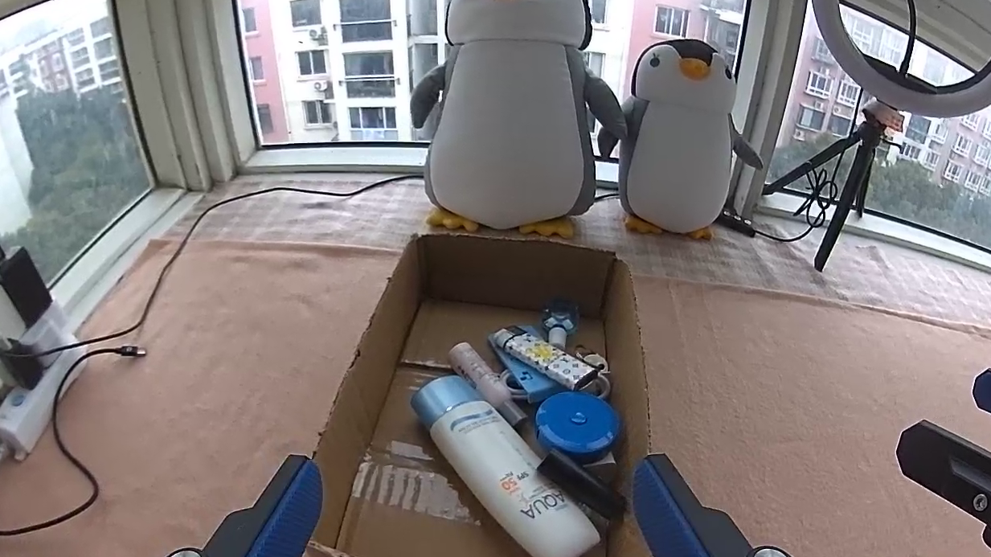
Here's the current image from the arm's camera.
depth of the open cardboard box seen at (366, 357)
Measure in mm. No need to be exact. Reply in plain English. Estimated at 306 mm.
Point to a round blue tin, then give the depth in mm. (577, 425), 280 mm
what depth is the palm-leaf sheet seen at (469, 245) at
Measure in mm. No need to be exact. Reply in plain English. I can't find the palm-leaf sheet in this picture.
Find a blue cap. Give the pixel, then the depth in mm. (443, 400), 306 mm
